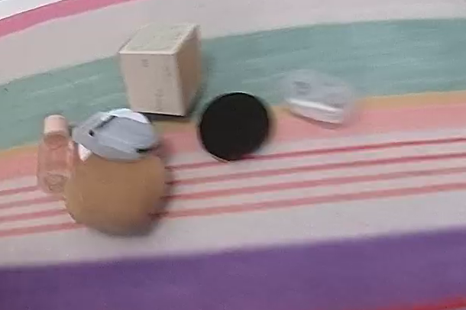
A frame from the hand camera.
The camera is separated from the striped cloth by 0.290 m.
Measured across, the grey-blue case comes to 0.055 m.
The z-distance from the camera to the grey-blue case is 0.300 m.
